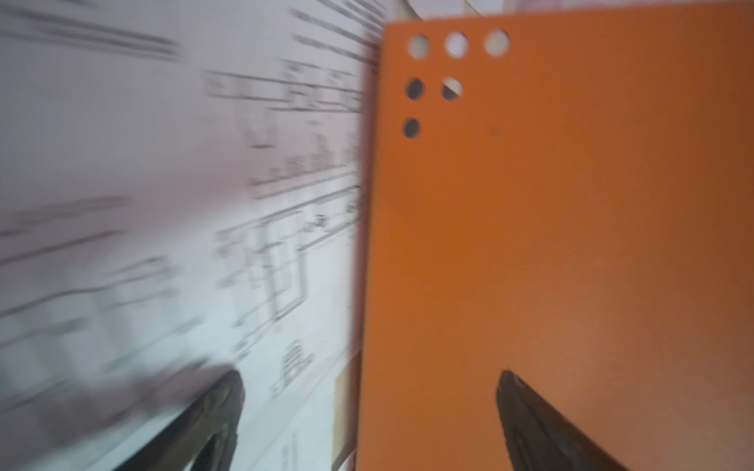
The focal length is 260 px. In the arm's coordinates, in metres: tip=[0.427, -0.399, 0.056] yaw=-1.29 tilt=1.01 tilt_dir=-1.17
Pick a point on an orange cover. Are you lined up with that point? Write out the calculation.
Orange cover: at (561, 238)
Going straight down, the gripper lands at: (296, 348)
Gap right in the image: about 0.073 m
Gap up in the image: about 0.039 m
Image right, in the arm's axes = (cos(yaw), sin(yaw)) = (cos(-1.29), sin(-1.29)) = (0.277, -0.961)
Image up, in the arm's axes = (-sin(yaw), cos(yaw)) = (0.961, 0.277)
Move = gap right * image right + gap up * image up = 0.073 * (0.277, -0.961) + 0.039 * (0.961, 0.277) = (0.058, -0.059) m
Goal = tip + move = (0.427, -0.399) + (0.058, -0.059) = (0.485, -0.458) m
Length of the move = sqrt(0.058^2 + (-0.059)^2) = 0.083 m
Lined up (within 0.02 m)? 0.083 >= 0.02, so no
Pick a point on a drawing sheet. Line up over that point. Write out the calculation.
Drawing sheet: at (184, 128)
Going straight down, the gripper lands at: (296, 348)
Gap right in the image: about -0.024 m
Gap up in the image: about 0.081 m
Image right, in the arm's axes = (cos(yaw), sin(yaw)) = (cos(-1.29), sin(-1.29)) = (0.277, -0.961)
Image up, in the arm's axes = (-sin(yaw), cos(yaw)) = (0.961, 0.277)
Move = gap right * image right + gap up * image up = -0.024 * (0.277, -0.961) + 0.081 * (0.961, 0.277) = (0.071, 0.046) m
Goal = tip + move = (0.427, -0.399) + (0.071, 0.046) = (0.498, -0.353) m
Length of the move = sqrt(0.071^2 + 0.046^2) = 0.085 m
Lined up before the move (within 0.02 m)? 0.085 >= 0.02, so no
